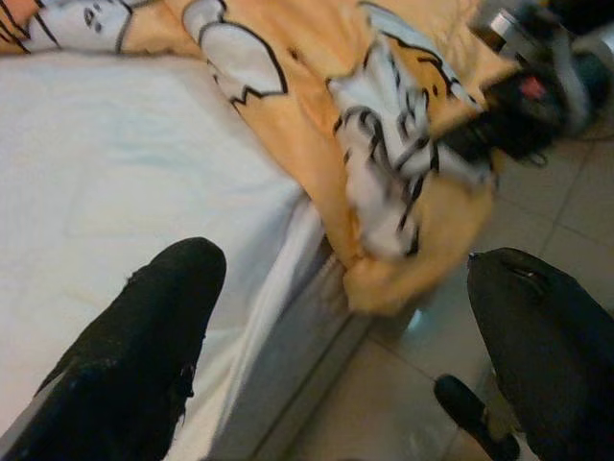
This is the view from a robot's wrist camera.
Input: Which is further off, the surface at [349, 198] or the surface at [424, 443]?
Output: the surface at [424, 443]
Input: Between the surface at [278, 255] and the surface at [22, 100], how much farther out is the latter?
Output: roughly 8.2 centimetres
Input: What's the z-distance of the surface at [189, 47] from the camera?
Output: roughly 43.6 centimetres
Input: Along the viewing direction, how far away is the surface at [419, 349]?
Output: roughly 88.3 centimetres
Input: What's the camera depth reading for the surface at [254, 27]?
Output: roughly 38.5 centimetres
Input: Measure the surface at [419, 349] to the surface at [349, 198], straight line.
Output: roughly 63.5 centimetres
